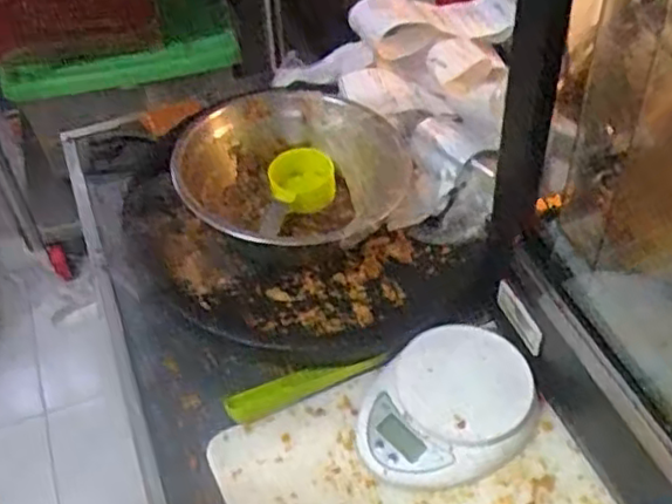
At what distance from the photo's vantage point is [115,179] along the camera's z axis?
0.832 meters

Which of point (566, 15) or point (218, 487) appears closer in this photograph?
point (566, 15)

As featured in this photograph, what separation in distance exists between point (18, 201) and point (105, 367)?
47.8 centimetres

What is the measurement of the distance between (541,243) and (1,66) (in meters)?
1.491

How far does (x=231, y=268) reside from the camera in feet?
2.289

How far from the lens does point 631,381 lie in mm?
609

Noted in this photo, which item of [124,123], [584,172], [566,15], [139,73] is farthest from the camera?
[139,73]

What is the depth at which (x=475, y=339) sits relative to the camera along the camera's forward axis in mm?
620

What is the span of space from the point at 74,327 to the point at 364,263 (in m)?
1.170

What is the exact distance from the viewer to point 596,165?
559 millimetres

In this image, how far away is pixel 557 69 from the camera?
501 mm

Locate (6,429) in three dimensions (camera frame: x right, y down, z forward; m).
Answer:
(-0.709, 0.381, 1.624)

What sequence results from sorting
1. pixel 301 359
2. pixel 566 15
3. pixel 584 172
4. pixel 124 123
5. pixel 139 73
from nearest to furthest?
pixel 566 15, pixel 584 172, pixel 301 359, pixel 124 123, pixel 139 73

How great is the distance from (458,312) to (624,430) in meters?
0.158

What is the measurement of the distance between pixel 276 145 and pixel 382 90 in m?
0.123

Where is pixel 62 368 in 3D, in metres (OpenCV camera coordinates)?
(-0.601, 0.256, 1.662)

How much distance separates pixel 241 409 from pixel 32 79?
1.288m

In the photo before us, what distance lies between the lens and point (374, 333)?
2.124 ft

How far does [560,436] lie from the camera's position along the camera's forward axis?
60.7cm

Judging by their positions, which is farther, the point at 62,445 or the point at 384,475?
the point at 62,445

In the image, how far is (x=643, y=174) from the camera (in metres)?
0.562

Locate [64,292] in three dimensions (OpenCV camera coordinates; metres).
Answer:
(-0.667, 0.099, 1.864)

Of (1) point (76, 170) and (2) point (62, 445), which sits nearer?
(1) point (76, 170)
